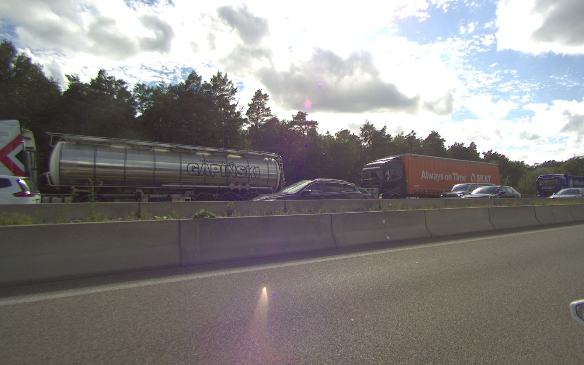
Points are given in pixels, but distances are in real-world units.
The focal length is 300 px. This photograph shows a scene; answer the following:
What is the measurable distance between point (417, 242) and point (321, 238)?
8.86ft

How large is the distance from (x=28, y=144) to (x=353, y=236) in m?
13.4

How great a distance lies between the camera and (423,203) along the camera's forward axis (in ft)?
31.2

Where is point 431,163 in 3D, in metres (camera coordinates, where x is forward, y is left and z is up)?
(25.23, -11.56, 1.75)

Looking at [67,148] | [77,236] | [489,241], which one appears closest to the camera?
[77,236]

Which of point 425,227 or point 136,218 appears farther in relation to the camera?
point 425,227

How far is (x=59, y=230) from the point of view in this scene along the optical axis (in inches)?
184

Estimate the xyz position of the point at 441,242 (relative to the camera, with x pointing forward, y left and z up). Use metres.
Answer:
(7.79, -3.84, -1.44)

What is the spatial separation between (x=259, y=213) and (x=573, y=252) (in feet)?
24.7

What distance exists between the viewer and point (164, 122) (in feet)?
167

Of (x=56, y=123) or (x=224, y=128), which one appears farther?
(x=224, y=128)

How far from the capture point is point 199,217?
581 centimetres

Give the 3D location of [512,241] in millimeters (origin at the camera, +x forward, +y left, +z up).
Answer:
(8008, -5848, -1469)

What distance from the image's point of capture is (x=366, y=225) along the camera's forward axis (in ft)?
25.8

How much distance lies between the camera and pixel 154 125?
158ft

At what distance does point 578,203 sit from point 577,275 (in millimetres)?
13869

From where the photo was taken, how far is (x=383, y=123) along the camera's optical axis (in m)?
73.4

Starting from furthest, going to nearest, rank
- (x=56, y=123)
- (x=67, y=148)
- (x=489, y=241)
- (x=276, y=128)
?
(x=276, y=128) → (x=56, y=123) → (x=67, y=148) → (x=489, y=241)

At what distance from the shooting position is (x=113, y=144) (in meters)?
14.2

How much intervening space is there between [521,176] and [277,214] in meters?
91.4

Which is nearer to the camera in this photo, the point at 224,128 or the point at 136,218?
the point at 136,218

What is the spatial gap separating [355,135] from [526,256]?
7242 centimetres

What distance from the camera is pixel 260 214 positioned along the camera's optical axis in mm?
6404
